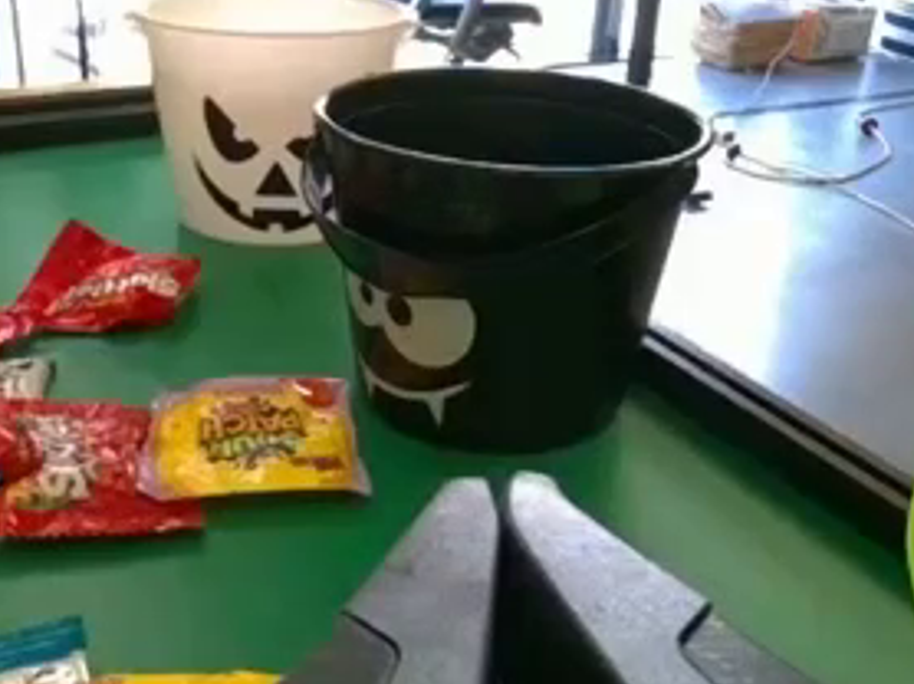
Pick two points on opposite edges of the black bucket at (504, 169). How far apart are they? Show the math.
Real size ~ 12.5 cm
Edges: (327, 161), (695, 161)
Size in pixels = 695 - 327 = 368 px
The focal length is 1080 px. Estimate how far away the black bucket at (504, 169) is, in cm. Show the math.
Distance from the camera = focal length * real size / size in pixels = 1080 * 12.5 / 368 = 36.7 cm
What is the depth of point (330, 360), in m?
0.47
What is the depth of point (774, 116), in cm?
422.6
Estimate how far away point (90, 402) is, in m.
0.40
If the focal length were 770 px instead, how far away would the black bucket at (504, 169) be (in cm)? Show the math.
Distance from the camera = focal length * real size / size in pixels = 770 * 12.5 / 368 = 26.2 cm
